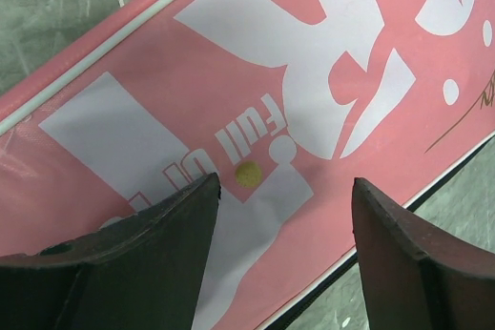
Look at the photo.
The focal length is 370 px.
What's the approach-axis offset to the cover near (326, 51) from the fingertips in mm? Leave out the unit.
63
What lateral offset do the fingertips have to make up to be aligned with the cover near (326, 51) in mm? Leave out the unit. Count left as positive.
-19
